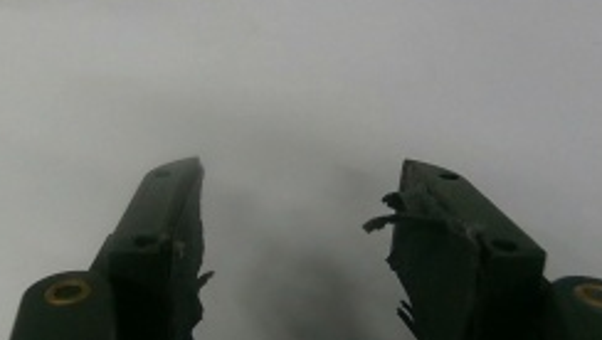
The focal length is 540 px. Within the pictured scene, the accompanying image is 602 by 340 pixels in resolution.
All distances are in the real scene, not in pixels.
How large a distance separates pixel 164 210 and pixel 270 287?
6.2cm

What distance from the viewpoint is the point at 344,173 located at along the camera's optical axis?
153 mm

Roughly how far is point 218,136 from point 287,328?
0.059 m

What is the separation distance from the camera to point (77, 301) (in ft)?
0.214

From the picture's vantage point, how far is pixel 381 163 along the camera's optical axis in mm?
155

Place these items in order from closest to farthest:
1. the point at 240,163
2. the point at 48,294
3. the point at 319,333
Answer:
1. the point at 48,294
2. the point at 319,333
3. the point at 240,163

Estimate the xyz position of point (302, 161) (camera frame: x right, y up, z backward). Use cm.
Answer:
(0.0, 0.2, -15.5)

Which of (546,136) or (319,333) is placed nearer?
(319,333)

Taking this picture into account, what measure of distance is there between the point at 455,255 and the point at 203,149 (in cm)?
9.3

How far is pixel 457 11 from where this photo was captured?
0.598 feet

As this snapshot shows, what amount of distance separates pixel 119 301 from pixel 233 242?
0.072 meters

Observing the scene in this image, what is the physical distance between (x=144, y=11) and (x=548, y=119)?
0.430 feet

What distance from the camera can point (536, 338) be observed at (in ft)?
0.247

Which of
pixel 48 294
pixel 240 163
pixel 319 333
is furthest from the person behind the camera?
pixel 240 163

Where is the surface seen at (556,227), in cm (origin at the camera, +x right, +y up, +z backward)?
(6.8, -1.6, -15.0)

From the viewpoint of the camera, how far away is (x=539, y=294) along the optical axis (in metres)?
0.075

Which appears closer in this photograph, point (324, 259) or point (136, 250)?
point (136, 250)

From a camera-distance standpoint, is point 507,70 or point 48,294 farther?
point 507,70

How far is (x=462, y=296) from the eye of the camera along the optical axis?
7.8 centimetres

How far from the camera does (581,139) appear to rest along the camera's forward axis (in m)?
0.162

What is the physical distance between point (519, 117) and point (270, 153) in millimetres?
74

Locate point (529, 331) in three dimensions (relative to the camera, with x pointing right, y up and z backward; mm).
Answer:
(31, -22, -76)

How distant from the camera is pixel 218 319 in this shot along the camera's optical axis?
0.134 meters
